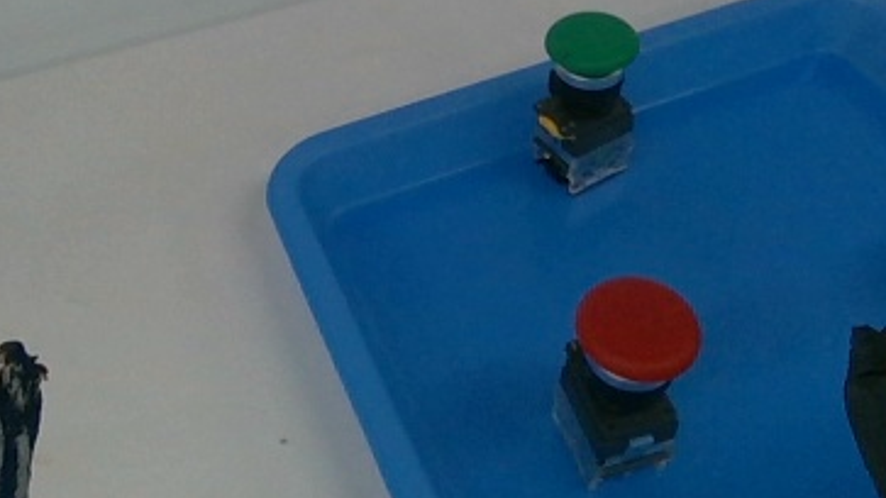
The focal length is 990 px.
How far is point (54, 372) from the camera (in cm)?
39.7
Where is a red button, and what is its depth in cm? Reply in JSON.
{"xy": [638, 328], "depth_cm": 29.9}
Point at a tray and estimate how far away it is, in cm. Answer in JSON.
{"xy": [833, 157], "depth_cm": 44.5}
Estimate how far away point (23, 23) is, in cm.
55.3
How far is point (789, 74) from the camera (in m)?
0.486
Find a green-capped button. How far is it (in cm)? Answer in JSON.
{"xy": [589, 42], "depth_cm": 39.8}
